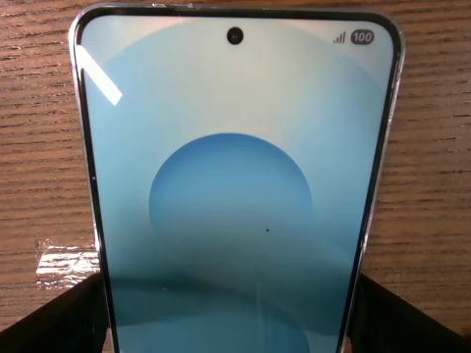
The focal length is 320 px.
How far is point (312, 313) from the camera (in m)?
0.096
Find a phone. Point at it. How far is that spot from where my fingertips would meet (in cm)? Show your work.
Where the fingertips would meet: pixel (228, 290), depth ≈ 9.5 cm
Phone: pixel (235, 97), depth ≈ 7.5 cm
Forward = object depth - fingertip depth = 7.5 - 9.5 = -2.0 cm
Right of the fingertips ≈ 0.2 cm
Down from the fingertips ≈ -5.3 cm
Total distance = √(forward² + right² + down²) = √((-2.0)² + 0.2² + (-5.3)²) = 5.7 cm
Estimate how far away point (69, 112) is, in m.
0.083
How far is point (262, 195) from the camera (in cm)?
8.3
